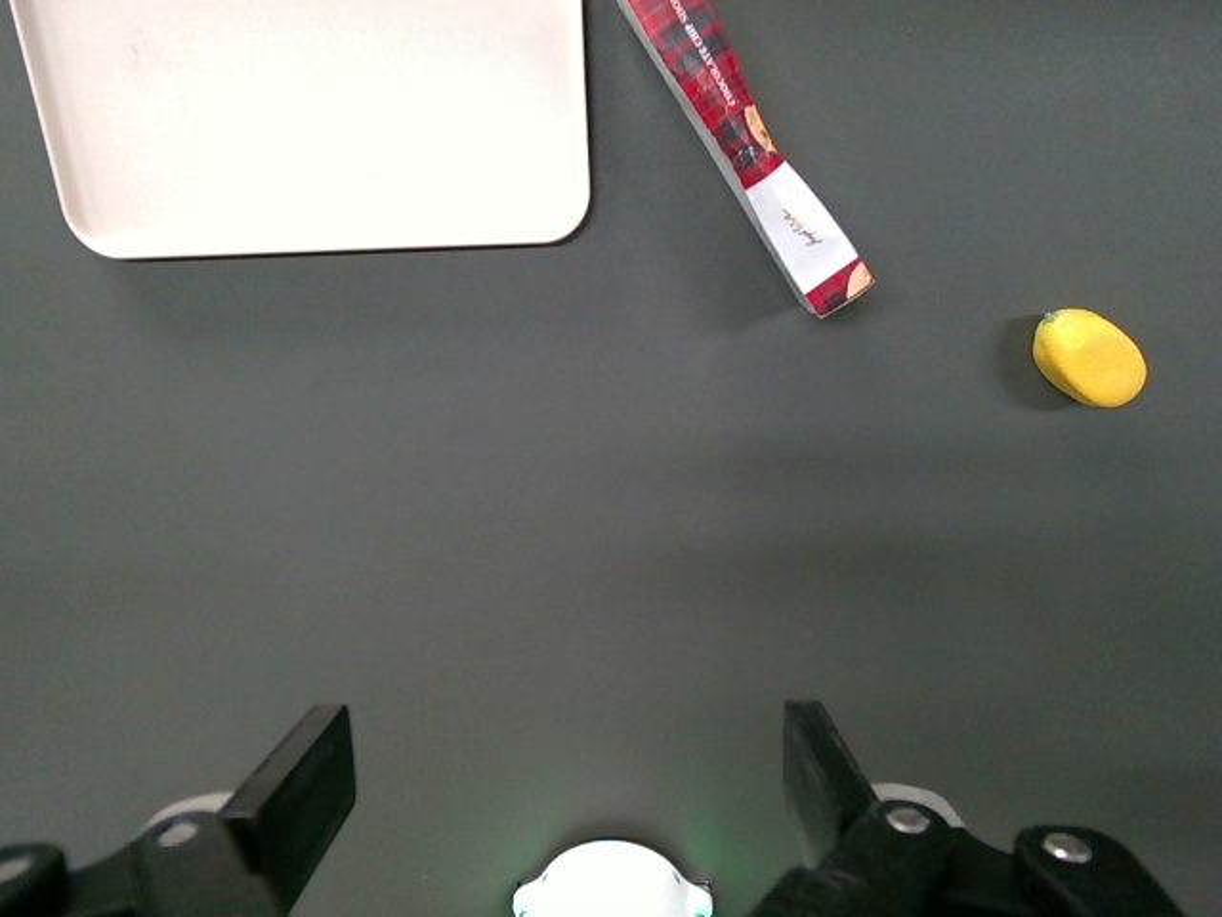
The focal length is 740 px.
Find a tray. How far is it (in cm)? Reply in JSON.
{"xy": [308, 115], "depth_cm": 50.9}
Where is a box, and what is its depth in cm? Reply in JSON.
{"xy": [747, 153], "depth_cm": 47.9}
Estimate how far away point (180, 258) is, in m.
0.53
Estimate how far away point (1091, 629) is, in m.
0.60
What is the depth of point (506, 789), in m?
0.66
